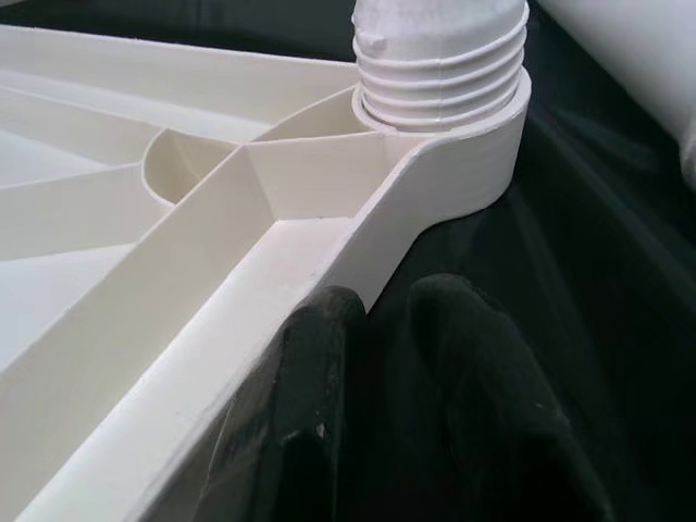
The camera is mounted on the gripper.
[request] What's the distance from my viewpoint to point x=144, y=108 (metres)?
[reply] 0.242 m or so.
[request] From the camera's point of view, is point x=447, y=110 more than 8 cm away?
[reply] Yes.
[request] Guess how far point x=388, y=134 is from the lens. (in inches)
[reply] Close to 5.1 in.
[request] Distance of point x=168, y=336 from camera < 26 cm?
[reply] Yes.
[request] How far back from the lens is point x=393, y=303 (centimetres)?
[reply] About 12.7 cm from the camera.
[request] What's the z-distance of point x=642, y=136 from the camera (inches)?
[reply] About 5.9 in.
